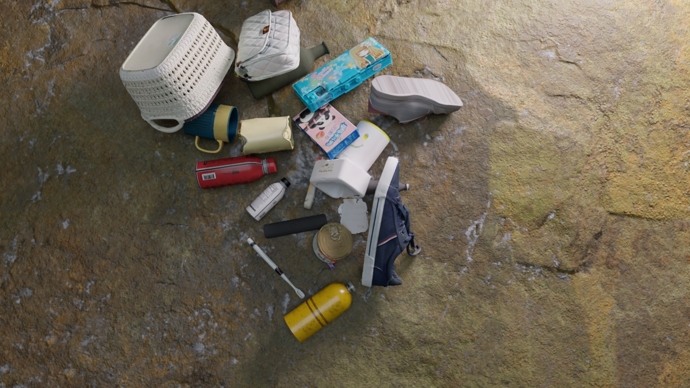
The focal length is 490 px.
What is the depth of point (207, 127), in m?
1.087
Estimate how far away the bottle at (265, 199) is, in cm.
113.6
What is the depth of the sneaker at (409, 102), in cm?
115.6
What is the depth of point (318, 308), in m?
1.067
